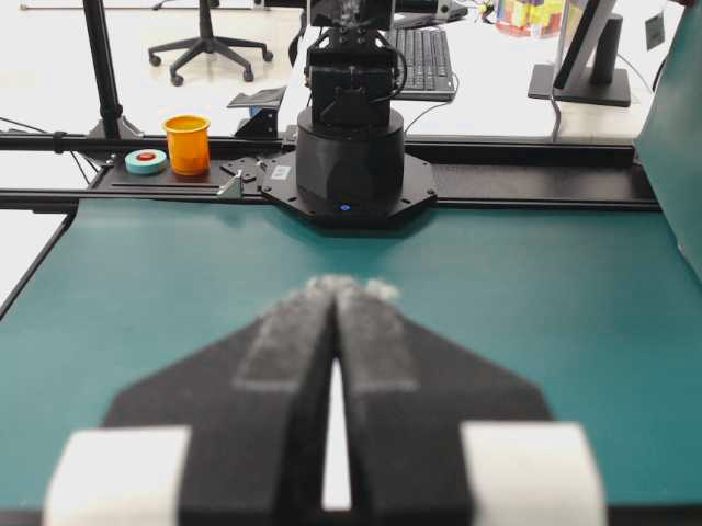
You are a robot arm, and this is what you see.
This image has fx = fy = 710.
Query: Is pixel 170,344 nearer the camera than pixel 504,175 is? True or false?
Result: True.
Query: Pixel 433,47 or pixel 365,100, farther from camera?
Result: I think pixel 433,47.
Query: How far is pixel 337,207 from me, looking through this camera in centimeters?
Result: Maybe 74.9 centimetres.
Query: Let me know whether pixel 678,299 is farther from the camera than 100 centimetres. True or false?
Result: False.
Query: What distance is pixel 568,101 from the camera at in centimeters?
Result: Roughly 117.6 centimetres from the viewpoint.
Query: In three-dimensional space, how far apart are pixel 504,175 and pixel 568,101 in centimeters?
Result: roughly 36.9 centimetres
